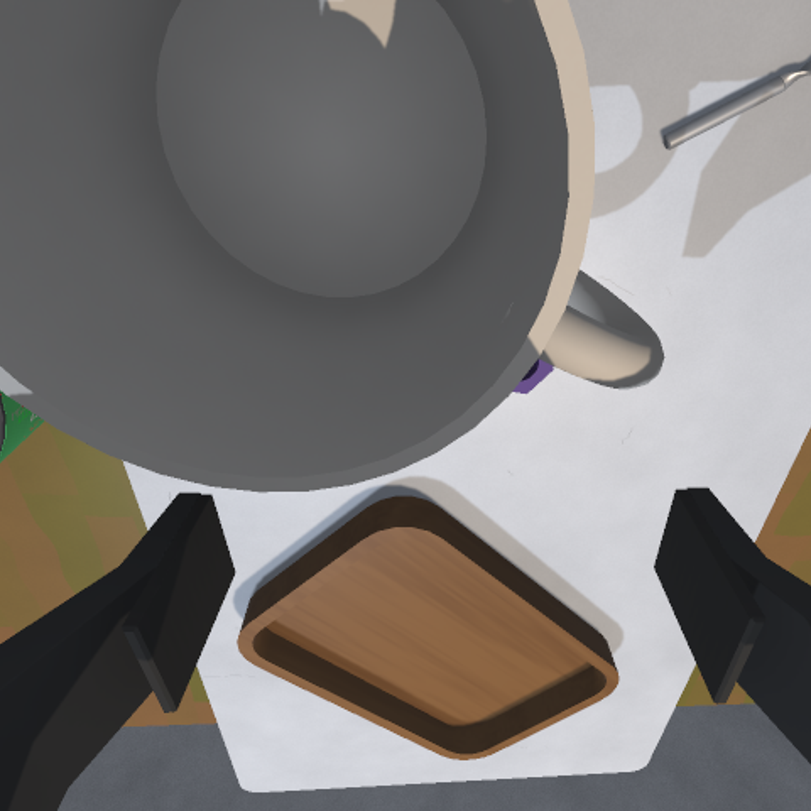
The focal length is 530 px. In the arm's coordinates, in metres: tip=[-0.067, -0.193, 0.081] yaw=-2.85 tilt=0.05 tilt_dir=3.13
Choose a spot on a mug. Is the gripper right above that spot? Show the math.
Mug: pixel (261, 223)
Spot straight below the gripper: (432, 369)
Error right in the picture ≈ -0.044 m
Error up in the picture ≈ 0.046 m
Picture right, in the arm's axes = (cos(yaw), sin(yaw)) = (cos(-2.85), sin(-2.85)) = (-0.958, -0.287)
Picture up, in the arm's axes = (-sin(yaw), cos(yaw)) = (0.287, -0.958)
Move = error right * picture right + error up * picture up = -0.044 * (-0.958, -0.287) + 0.046 * (0.287, -0.958) = (0.055, -0.031) m
Goal = tip + move = (-0.067, -0.193) + (0.055, -0.031) = (-0.012, -0.224) m
Distance to move = sqrt(0.055^2 + (-0.031)^2) = 0.063 m
Lined up (within 0.02 m)? 0.063 >= 0.02, so no
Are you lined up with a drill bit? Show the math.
Drill bit: pixel (793, 76)
Spot straight below the gripper: (432, 369)
Error right in the picture ≈ 0.088 m
Error up in the picture ≈ 0.078 m
Picture right, in the arm's axes = (cos(yaw), sin(yaw)) = (cos(-2.85), sin(-2.85)) = (-0.958, -0.287)
Picture up, in the arm's axes = (-sin(yaw), cos(yaw)) = (0.287, -0.958)
Move = error right * picture right + error up * picture up = 0.088 * (-0.958, -0.287) + 0.078 * (0.287, -0.958) = (-0.062, -0.100) m
Goal = tip + move = (-0.067, -0.193) + (-0.062, -0.100) = (-0.129, -0.293) m
Distance to move = sqrt((-0.062)^2 + (-0.100)^2) = 0.118 m
Lined up (within 0.02 m)? 0.118 >= 0.02, so no
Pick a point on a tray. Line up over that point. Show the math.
Tray: pixel (426, 634)
Spot straight below the gripper: (432, 369)
Error right in the picture ≈ -0.006 m
Error up in the picture ≈ -0.131 m
Picture right, in the arm's axes = (cos(yaw), sin(yaw)) = (cos(-2.85), sin(-2.85)) = (-0.958, -0.287)
Picture up, in the arm's axes = (-sin(yaw), cos(yaw)) = (0.287, -0.958)
Move = error right * picture right + error up * picture up = -0.006 * (-0.958, -0.287) + (-0.131) * (0.287, -0.958) = (-0.032, 0.127) m
Goal = tip + move = (-0.067, -0.193) + (-0.032, 0.127) = (-0.099, -0.066) m
Distance to move = sqrt((-0.032)^2 + 0.127^2) = 0.131 m
Lined up before the move (within 0.02 m)? 0.131 >= 0.02, so no
